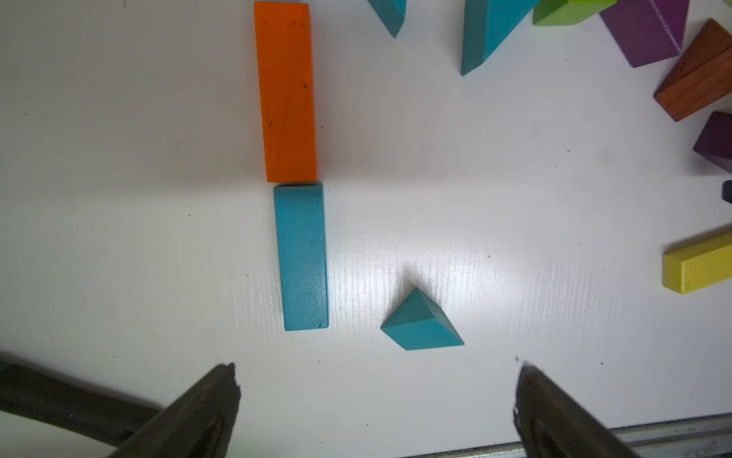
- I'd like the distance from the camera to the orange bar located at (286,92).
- 159mm from the camera.
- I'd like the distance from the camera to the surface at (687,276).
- 213mm from the camera.
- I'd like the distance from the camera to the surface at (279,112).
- 161mm from the camera.
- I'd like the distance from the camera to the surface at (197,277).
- 195mm from the camera.
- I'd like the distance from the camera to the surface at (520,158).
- 192mm from the camera.
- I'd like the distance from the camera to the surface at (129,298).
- 194mm from the camera.
